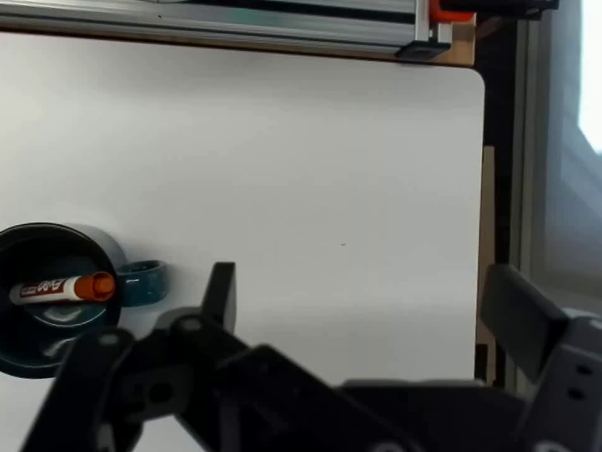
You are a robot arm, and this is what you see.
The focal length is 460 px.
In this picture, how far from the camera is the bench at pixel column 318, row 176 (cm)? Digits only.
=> 43.9
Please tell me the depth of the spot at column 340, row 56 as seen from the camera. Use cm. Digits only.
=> 44.2
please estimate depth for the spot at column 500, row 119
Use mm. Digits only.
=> 1417
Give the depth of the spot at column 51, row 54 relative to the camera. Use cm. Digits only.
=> 37.3
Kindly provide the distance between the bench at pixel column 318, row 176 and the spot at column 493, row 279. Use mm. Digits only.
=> 294
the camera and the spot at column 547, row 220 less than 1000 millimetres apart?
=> No.
